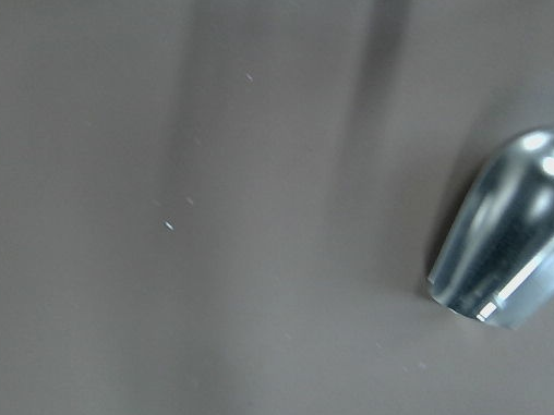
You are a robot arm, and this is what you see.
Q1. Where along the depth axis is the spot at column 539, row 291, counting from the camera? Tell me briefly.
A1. Maybe 0.35 metres.

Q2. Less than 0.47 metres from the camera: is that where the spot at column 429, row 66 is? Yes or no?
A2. yes

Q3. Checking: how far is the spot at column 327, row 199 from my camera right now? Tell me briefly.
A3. That's 0.36 metres.

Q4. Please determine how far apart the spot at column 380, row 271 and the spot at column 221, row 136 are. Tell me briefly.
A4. ~0.15 metres

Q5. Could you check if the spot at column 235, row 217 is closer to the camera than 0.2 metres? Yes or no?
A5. no

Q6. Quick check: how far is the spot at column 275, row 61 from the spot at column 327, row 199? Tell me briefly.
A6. About 0.10 metres.

